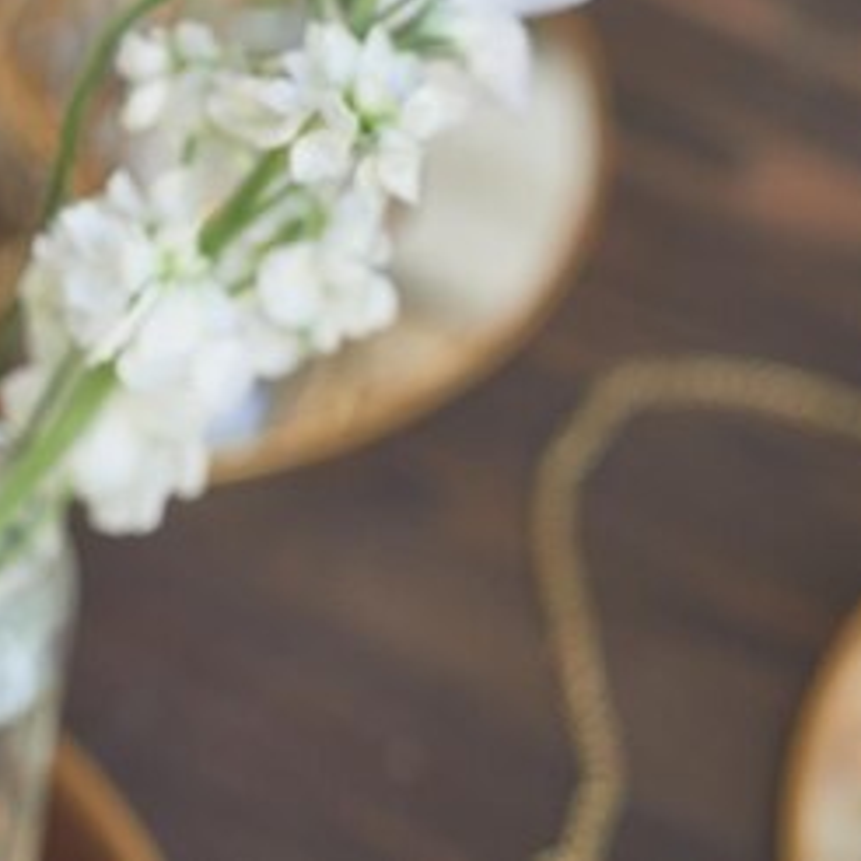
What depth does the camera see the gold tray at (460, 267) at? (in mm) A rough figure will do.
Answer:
Around 1016 millimetres.
